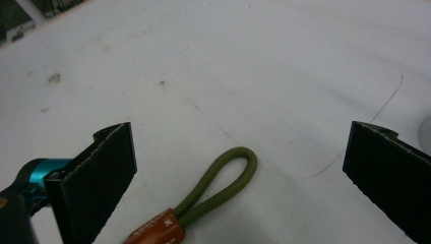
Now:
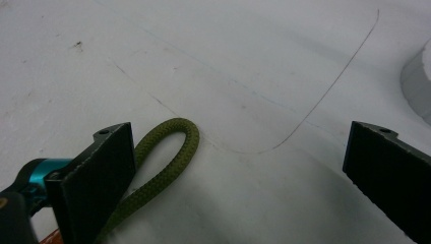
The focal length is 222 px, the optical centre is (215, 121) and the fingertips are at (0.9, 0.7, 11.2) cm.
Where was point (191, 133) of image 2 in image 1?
[252, 159]
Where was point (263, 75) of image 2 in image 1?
[306, 120]
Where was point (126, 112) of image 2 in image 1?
[200, 139]
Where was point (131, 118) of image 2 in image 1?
[204, 144]
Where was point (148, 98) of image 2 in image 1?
[217, 129]
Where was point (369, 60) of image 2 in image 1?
[393, 115]
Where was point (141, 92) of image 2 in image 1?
[212, 124]
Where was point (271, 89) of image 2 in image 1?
[312, 132]
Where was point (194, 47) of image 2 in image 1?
[252, 93]
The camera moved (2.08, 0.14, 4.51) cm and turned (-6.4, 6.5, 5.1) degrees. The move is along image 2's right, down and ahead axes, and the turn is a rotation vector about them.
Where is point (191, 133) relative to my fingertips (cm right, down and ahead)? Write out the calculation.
In image 1: (252, 159)
Lens distortion: small
With the camera's turn undone = (252, 159) rotated by (6.4, -6.5, -5.1) degrees = (228, 131)
Disparity in x = 228 - 191 = 37 px
Pixels from centre = 228 - 215 = 13 px
Depth = (focal length * move right - pixels from centre * move ahead) / disparity = (222 * 2.08 - 13 * 4.51) / 37 = (461.76 - 58.63) / 37 = 403.13 / 37 = 10.9 cm
Right of the camera = (x - centre x) * depth / focal length = (191 - 215) * 10.9 / 222 = -1.2 cm
Down from the camera = (y - centre y) * depth / focal length = (133 - 121) * 10.9 / 222 = 0.6 cm
From the fingertips = (right, down, depth) - fingertips = (-1.2, 0.6, 10.9) - (0.9, 0.7, 11.2) = (-2.1, -0.1, -0.3) cm
If I closed now, would that point be between the fingertips? maybe
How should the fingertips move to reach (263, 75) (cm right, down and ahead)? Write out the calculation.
In image 1: (306, 120)
Lens distortion: small
With the camera's turn undone = (306, 120) rotated by (6.4, -6.5, -5.1) degrees = (277, 89)
Disparity in x = 277 - 263 = 14 px
Pixels from centre = 277 - 215 = 62 px
Depth = (focal length * move right - pixels from centre * move ahead) / disparity = (222 * 2.08 - 62 * 4.51) / 14 = (461.76 - 279.62) / 14 = 182.14 / 14 = 13.0 cm
Right of the camera = (x - centre x) * depth / focal length = (263 - 215) * 13.0 / 222 = 2.8 cm
Down from the camera = (y - centre y) * depth / focal length = (75 - 121) * 13.0 / 222 = -2.7 cm
From the fingertips = (right, down, depth) - fingertips = (2.8, -2.7, 13.0) - (0.9, 0.7, 11.2) = (1.9, -3.4, 1.8) cm
If I closed now, would that point be between the fingertips? no
